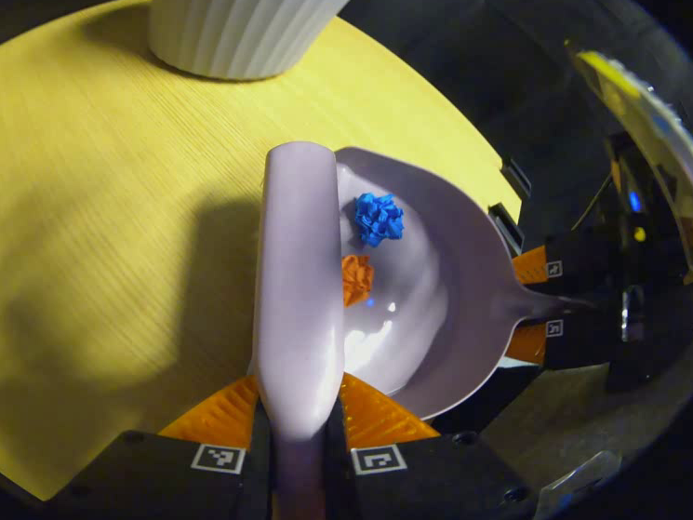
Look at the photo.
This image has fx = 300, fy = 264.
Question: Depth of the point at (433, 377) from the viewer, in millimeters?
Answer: Roughly 204 millimeters.

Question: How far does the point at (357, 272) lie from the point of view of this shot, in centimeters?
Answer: I'd estimate 19.6 centimeters.

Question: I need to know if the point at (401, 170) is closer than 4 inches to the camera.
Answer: No

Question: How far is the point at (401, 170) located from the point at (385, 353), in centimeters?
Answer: They're about 15.2 centimeters apart.

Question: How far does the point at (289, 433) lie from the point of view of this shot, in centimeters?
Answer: 9.6 centimeters or so.

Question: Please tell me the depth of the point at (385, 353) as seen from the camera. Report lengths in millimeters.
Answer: Estimated at 209 millimeters.

